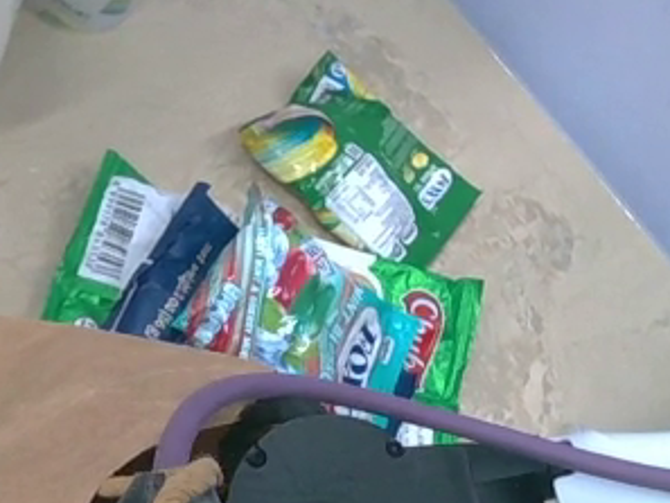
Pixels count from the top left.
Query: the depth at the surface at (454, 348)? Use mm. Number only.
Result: 643
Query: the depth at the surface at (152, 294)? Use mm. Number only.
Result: 523
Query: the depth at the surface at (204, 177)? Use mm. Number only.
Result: 647
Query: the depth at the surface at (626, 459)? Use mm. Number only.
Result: 276
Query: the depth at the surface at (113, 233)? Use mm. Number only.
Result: 568
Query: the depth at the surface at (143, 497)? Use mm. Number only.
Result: 123
